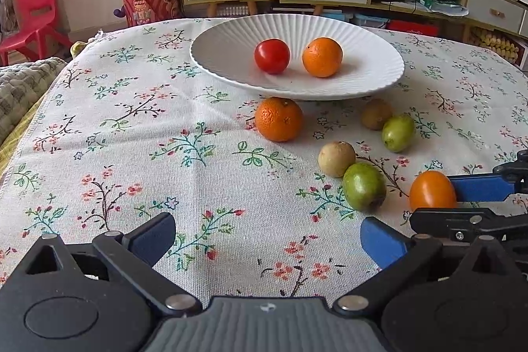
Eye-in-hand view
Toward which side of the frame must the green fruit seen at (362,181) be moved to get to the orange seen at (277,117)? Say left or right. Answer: Left
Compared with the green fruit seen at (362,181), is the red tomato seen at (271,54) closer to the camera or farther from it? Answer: Farther
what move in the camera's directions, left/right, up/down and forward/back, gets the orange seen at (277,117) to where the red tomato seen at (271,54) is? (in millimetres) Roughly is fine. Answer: 4 mm left, 72 mm up and 69 mm forward
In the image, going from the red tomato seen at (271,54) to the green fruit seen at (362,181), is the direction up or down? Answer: Down
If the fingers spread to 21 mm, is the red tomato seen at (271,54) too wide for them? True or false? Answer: True
